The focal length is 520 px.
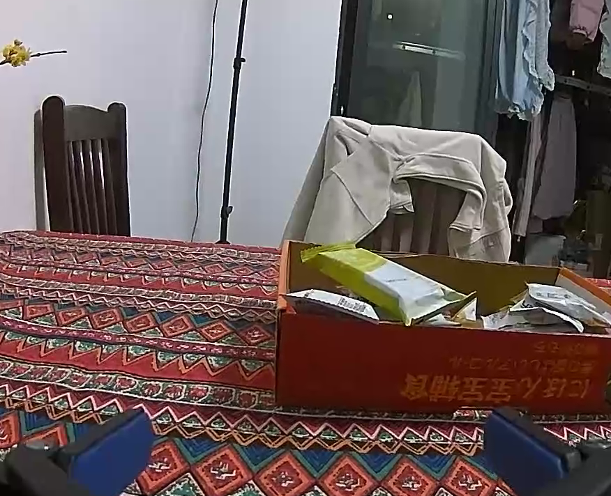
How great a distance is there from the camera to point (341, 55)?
2053 millimetres

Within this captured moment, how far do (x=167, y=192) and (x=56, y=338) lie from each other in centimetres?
130.4

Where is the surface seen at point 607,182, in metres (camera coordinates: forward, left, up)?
(3.703, -2.428, 0.566)

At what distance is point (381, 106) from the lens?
2.189 m

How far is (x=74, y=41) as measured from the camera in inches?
37.34

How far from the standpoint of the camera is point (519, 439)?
111mm

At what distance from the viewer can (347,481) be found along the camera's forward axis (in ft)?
0.900

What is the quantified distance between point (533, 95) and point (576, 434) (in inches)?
103.97

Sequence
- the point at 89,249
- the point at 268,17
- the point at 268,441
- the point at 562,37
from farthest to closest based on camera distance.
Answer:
the point at 562,37
the point at 268,17
the point at 89,249
the point at 268,441

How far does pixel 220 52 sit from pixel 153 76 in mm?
459

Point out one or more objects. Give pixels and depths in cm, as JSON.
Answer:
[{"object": "table", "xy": [157, 337], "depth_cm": 44.7}]

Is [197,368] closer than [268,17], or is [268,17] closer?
[197,368]

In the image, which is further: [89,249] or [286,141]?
[286,141]

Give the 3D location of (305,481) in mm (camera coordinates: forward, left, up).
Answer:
(273, 1, -131)

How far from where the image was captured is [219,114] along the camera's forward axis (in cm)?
189.2

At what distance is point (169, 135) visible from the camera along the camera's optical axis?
1.653 m

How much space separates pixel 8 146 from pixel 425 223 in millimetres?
1019

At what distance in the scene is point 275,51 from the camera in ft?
6.284
